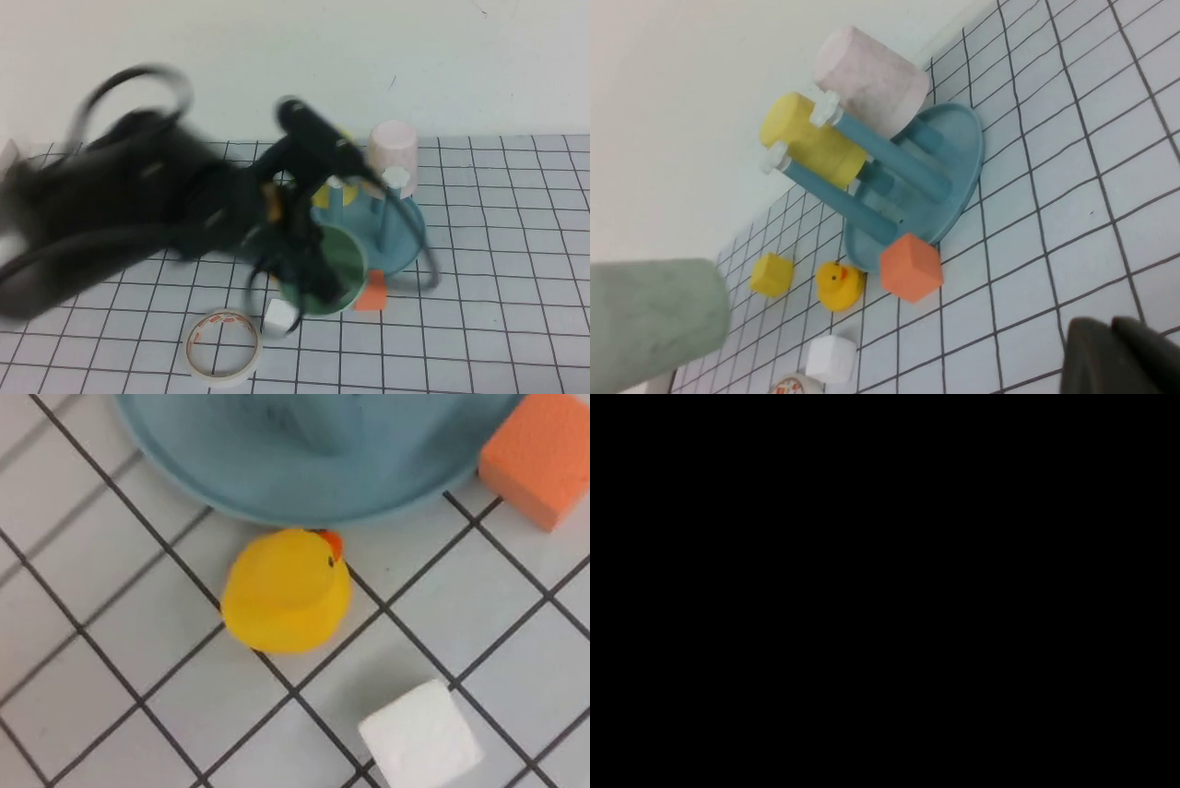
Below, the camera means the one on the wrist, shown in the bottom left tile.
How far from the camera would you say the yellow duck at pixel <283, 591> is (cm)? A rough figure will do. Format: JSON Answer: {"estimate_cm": 30}
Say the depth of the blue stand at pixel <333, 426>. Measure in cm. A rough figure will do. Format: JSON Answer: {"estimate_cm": 32}
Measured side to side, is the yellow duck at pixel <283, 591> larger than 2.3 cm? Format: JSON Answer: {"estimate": true}
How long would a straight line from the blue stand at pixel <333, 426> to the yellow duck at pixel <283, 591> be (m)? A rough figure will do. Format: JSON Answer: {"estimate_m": 0.07}
